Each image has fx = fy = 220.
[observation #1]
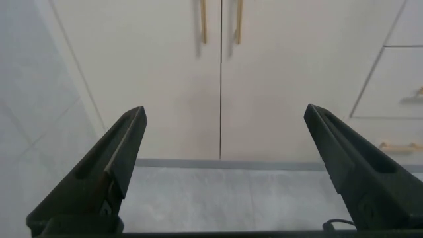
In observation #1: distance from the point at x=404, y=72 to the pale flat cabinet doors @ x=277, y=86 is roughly 34 cm
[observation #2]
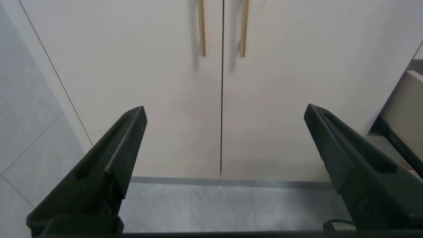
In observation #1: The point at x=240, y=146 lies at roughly 77 cm from the camera.
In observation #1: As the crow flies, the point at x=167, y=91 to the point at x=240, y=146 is 33 cm.
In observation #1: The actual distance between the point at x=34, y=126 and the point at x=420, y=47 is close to 98 cm.
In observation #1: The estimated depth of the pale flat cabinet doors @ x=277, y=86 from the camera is 62 cm.
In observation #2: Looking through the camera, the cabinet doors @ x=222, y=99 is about 54 cm away.
